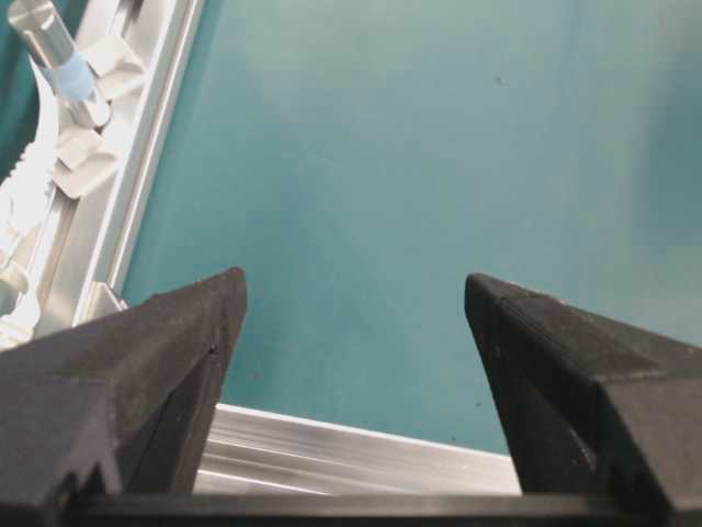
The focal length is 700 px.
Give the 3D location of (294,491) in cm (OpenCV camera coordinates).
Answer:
(-1.2, 6.4, 19.2)

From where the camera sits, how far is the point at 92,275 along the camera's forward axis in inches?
8.30

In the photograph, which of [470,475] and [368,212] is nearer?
[470,475]

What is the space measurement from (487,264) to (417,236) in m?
0.026

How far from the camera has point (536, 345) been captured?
4.46 inches

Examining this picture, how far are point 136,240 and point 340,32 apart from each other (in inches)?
4.46

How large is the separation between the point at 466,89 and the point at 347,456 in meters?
0.147

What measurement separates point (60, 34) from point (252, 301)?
0.336ft

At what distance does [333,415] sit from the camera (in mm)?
228

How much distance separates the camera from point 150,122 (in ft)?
0.777

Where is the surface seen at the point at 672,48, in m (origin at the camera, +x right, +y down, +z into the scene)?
(0.133, -0.083, 0.275)

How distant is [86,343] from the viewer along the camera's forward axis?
11.2 centimetres

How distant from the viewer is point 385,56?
271 millimetres

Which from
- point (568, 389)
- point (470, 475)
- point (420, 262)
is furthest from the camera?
point (420, 262)

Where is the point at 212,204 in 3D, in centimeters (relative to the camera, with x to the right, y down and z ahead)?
(-4.5, -1.9, 25.0)

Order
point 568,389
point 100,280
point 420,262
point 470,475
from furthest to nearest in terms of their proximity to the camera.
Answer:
point 420,262
point 100,280
point 470,475
point 568,389

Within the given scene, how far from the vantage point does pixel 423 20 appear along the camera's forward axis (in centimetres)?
27.7

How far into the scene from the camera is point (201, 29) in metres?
0.272

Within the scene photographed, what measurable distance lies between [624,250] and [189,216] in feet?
0.510

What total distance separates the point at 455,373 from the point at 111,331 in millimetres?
141

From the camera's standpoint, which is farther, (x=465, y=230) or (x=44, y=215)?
(x=465, y=230)

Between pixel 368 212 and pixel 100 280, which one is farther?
pixel 368 212

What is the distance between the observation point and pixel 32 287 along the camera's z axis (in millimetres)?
194
